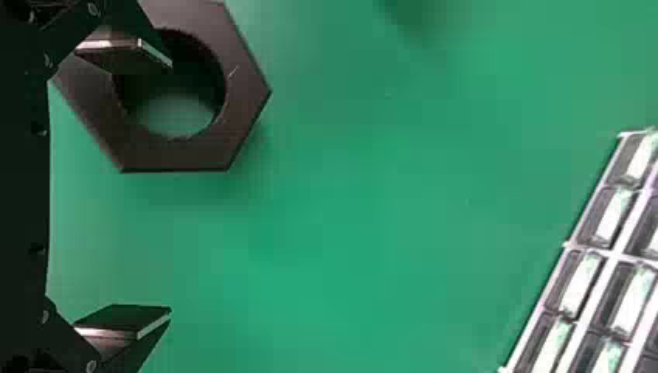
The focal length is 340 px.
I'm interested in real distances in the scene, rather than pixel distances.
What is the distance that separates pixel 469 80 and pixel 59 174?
31.7 centimetres

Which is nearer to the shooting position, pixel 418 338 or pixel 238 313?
pixel 238 313

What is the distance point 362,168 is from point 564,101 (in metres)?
0.262

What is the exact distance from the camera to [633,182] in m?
0.359

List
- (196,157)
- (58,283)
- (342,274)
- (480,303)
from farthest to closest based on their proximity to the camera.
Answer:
(480,303)
(342,274)
(58,283)
(196,157)

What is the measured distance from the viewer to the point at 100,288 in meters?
0.202

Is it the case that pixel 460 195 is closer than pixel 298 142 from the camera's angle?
No

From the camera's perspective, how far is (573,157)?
0.381 metres

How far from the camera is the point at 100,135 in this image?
152 mm

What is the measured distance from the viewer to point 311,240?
10.09 inches

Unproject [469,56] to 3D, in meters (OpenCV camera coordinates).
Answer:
(0.126, -0.120, 0.301)

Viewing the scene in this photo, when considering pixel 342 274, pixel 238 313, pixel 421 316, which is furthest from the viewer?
pixel 421 316

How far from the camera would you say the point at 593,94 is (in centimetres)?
38.3

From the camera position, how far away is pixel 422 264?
30.5cm

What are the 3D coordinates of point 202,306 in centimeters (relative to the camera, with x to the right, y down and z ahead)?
(-8.7, 8.0, 22.8)

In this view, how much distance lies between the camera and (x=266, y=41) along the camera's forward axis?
227 millimetres

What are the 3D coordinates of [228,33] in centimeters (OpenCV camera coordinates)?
(-5.2, -7.9, 16.9)

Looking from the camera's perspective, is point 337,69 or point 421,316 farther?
point 421,316

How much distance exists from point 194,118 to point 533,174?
1.100 ft

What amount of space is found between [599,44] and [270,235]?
0.424m

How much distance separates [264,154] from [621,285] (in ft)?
1.186

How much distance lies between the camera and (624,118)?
1.358 feet

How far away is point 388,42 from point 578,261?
30.8 centimetres
